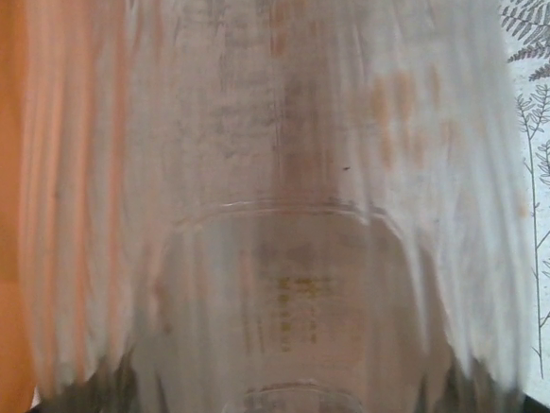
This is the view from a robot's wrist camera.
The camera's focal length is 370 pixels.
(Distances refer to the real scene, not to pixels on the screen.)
Euclidean distance point x=545, y=317 to point x=18, y=113 - 61.5 cm.
point x=545, y=317 depth estimate - 18.1 cm.
point x=526, y=39 range from camera - 21.9 cm.
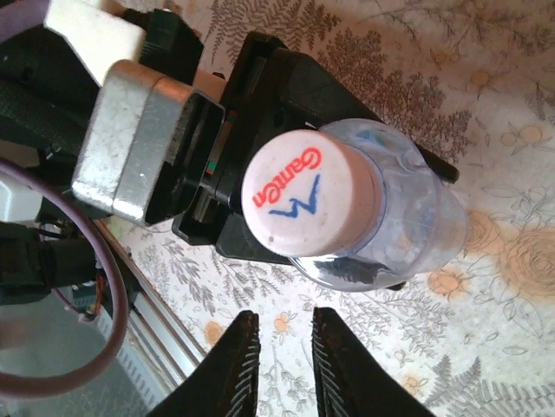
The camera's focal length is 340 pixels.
Euclidean distance point x=510, y=323 to point x=120, y=396 - 46.6 cm.
point x=428, y=255 depth estimate - 10.3 cm.
point x=287, y=195 range from camera - 8.1 cm.
